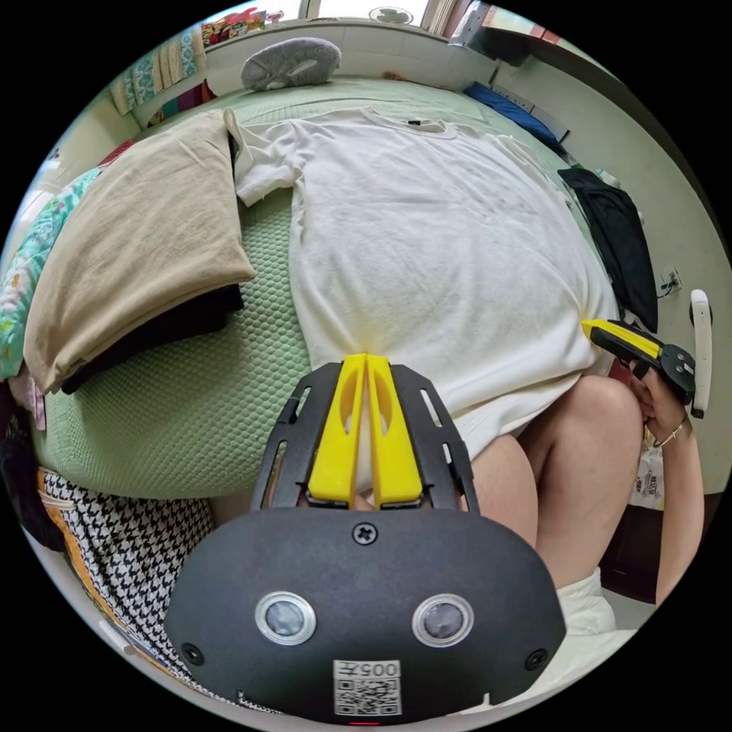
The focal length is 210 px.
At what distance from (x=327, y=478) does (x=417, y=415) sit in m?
0.044

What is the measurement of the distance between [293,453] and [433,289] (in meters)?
0.154

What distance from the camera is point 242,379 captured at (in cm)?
14.4

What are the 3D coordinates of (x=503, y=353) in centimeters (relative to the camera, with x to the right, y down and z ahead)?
(11.3, -1.4, 16.1)

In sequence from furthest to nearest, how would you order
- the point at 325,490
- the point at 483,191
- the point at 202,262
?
the point at 483,191, the point at 202,262, the point at 325,490

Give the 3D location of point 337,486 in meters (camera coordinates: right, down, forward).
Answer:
(-0.011, 0.038, 0.063)

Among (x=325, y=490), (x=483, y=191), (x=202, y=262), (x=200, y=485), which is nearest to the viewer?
(x=325, y=490)

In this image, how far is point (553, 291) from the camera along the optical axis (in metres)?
0.177

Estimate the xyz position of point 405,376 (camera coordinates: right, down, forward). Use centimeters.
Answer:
(1.8, 0.3, 10.8)

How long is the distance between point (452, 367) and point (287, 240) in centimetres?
17.5

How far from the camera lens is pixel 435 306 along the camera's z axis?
0.528 feet

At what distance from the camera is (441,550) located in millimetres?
42

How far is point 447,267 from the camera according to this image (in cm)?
16.7

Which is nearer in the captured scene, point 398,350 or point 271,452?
point 271,452

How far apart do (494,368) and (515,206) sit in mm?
251

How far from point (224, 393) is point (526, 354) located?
0.833 ft

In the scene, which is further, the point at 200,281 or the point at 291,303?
the point at 291,303

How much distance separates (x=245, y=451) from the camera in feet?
0.465

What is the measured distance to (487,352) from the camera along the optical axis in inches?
6.29

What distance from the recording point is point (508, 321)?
16.5 cm

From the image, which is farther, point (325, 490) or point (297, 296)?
point (297, 296)

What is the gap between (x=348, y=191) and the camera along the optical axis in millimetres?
170

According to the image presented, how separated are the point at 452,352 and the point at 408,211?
0.478 feet
